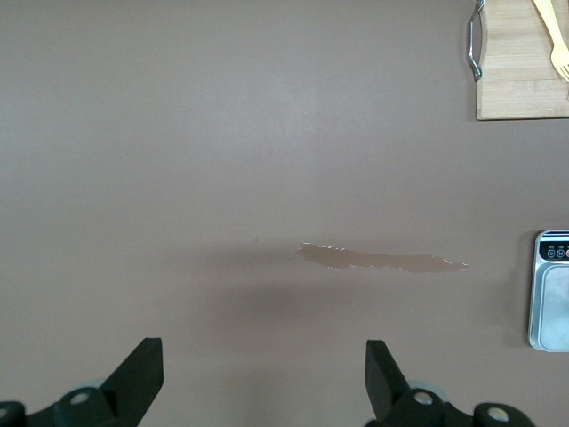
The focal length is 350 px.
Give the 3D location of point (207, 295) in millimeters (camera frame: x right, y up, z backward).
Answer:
(-136, -133, -586)

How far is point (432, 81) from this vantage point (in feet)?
1.750

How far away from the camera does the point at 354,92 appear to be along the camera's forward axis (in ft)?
1.764

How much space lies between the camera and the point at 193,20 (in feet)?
1.729

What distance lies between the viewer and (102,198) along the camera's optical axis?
56.7 cm

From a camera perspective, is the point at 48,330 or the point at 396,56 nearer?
the point at 396,56

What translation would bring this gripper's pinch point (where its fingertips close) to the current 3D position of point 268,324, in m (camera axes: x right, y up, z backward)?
(-0.023, -0.121, -0.427)

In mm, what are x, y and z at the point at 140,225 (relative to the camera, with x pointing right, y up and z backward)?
(-245, -14, -572)

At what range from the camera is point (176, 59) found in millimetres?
535

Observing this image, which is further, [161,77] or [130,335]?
[130,335]

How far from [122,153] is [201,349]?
35.6cm

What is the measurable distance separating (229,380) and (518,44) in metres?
0.719

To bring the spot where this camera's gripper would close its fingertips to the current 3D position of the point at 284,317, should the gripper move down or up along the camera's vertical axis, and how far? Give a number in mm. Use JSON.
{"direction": "down", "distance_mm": 108}

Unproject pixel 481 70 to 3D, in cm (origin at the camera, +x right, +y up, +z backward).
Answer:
(29.8, 22.5, -52.5)

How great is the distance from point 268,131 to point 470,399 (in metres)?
0.583

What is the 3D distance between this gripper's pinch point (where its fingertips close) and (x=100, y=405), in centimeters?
7.8

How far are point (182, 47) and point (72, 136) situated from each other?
0.752 feet

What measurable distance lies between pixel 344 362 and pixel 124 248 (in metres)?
0.425

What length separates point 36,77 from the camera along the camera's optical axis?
0.542 meters

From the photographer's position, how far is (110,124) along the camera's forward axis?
55.0 centimetres

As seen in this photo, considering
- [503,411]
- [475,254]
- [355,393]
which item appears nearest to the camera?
[503,411]

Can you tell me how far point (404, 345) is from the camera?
0.592m

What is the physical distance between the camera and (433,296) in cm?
58.0

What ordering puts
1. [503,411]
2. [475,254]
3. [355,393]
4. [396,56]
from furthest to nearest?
[355,393] > [475,254] > [396,56] > [503,411]

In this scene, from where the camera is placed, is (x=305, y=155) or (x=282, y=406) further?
(x=282, y=406)

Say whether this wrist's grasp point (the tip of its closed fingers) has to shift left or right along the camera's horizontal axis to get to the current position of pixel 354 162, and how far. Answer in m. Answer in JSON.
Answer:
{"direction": "right", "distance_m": 0.118}

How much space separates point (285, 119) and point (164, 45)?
0.221 m
